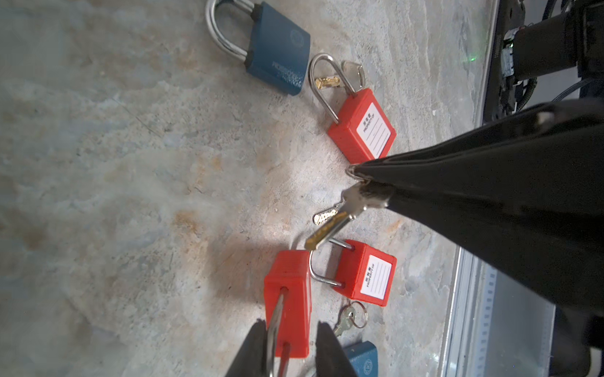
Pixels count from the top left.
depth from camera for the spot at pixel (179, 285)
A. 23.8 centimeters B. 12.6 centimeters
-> B. 12.6 centimeters
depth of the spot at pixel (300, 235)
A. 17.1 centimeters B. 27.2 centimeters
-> A. 17.1 centimeters
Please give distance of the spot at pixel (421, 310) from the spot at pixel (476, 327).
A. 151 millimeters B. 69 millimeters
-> A. 151 millimeters
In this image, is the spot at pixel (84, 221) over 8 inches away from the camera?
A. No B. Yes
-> A. No
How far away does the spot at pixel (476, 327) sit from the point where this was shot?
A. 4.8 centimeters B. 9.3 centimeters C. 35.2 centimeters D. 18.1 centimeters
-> C. 35.2 centimeters
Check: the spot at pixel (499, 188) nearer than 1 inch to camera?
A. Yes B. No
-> B. No
